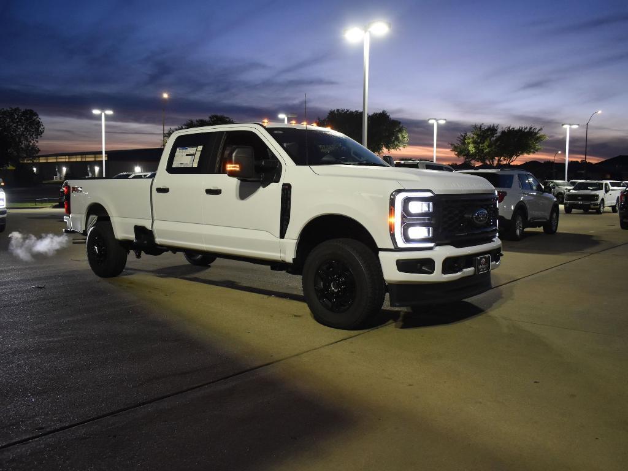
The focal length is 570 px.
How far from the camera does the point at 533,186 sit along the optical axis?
52.1ft

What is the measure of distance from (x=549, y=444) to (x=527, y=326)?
2.81 meters

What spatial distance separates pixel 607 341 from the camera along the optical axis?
5.47m

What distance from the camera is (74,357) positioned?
4.84 meters

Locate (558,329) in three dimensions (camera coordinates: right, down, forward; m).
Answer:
(2.51, 0.96, 5.89)

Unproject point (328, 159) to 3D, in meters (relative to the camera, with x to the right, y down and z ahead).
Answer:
(0.16, -0.86, 6.50)

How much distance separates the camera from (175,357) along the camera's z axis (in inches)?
191

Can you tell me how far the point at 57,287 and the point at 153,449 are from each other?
17.4 ft

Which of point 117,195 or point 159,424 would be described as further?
point 117,195

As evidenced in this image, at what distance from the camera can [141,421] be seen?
11.7 feet

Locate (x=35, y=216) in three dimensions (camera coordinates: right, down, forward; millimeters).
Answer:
(-11328, -787, 23391)

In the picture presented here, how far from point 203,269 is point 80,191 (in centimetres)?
225

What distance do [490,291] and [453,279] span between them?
260 cm

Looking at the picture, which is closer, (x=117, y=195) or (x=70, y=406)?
(x=70, y=406)

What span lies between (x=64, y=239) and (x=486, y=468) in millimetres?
13320

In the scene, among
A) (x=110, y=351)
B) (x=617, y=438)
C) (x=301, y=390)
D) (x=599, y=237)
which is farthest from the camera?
(x=599, y=237)

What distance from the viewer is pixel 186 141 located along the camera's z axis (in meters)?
7.42

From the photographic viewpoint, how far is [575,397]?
13.2ft

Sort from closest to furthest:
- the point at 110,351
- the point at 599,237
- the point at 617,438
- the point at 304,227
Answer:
the point at 617,438 < the point at 110,351 < the point at 304,227 < the point at 599,237

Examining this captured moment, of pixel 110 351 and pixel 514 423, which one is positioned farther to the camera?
pixel 110 351

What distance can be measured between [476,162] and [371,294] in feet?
235

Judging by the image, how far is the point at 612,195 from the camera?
3100 cm

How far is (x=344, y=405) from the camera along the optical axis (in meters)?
3.84
